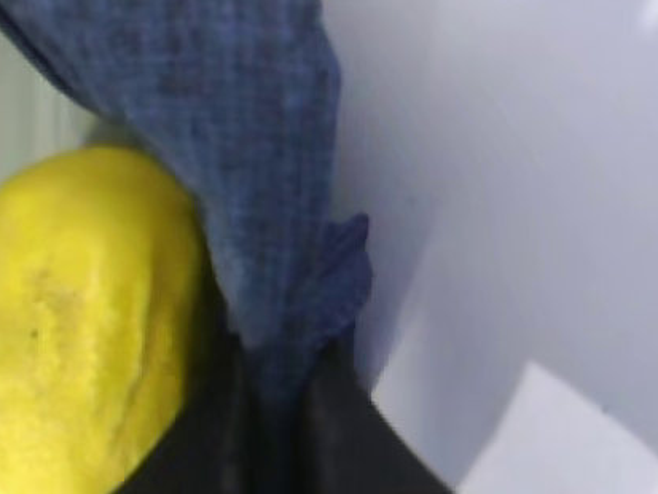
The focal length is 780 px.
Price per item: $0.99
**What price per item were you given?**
$0.99

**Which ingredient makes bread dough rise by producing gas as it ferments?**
Yeast

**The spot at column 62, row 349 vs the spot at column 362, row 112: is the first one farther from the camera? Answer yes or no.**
no

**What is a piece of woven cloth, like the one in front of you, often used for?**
Wiping or covering things

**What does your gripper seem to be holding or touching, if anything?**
My gripper seems to be touching a piece of blue fabric.

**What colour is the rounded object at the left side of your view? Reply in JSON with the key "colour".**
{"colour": "yellow"}

